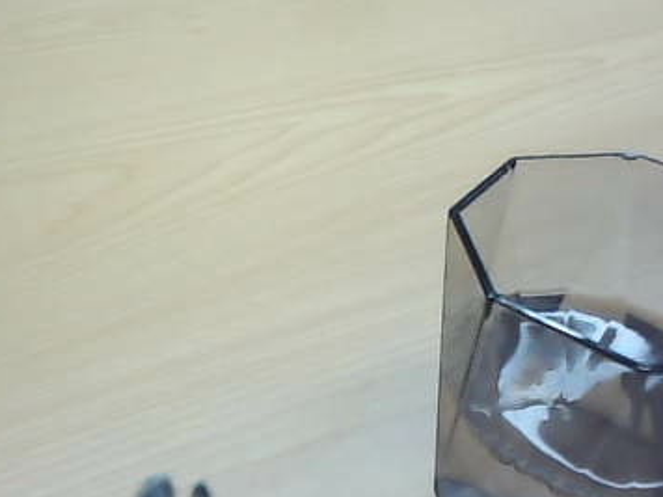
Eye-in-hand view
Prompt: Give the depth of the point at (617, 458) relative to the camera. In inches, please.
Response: 7.4 inches

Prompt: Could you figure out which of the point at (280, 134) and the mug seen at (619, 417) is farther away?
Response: the point at (280, 134)

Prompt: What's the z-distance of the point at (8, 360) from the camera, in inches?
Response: 11.8 inches

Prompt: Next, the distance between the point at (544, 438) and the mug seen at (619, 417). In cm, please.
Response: 2.0 centimeters

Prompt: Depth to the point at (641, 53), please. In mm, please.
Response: 524 millimeters

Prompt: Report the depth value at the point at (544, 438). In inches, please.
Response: 7.7 inches

